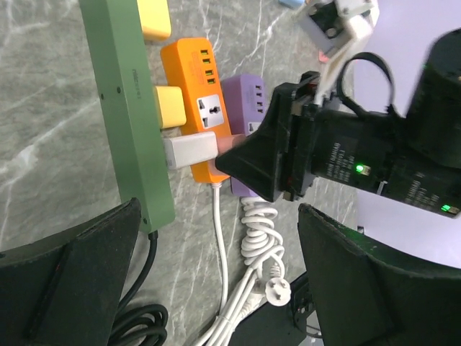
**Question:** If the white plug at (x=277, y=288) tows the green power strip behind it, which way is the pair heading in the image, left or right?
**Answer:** right

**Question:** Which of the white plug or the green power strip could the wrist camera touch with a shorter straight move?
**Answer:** the green power strip

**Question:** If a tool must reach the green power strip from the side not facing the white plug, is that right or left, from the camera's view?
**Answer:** left

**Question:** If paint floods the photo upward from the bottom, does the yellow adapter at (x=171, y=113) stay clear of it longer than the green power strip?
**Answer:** no

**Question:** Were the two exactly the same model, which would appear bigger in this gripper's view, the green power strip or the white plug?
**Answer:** the green power strip

